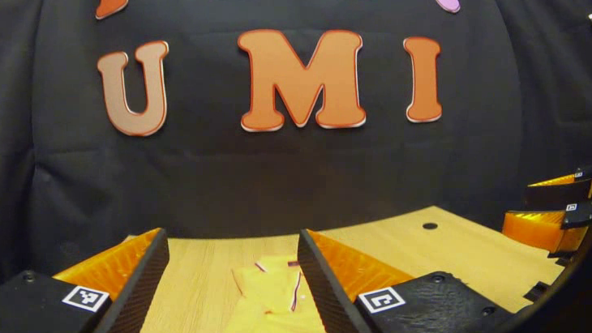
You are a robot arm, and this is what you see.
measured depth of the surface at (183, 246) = 68.7 cm
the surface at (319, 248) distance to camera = 13.8 cm
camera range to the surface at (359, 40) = 70.3 cm
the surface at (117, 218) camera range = 71.5 cm
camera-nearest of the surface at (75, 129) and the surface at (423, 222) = the surface at (75, 129)
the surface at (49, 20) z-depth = 47.1 cm
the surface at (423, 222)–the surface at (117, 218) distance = 103.9 cm
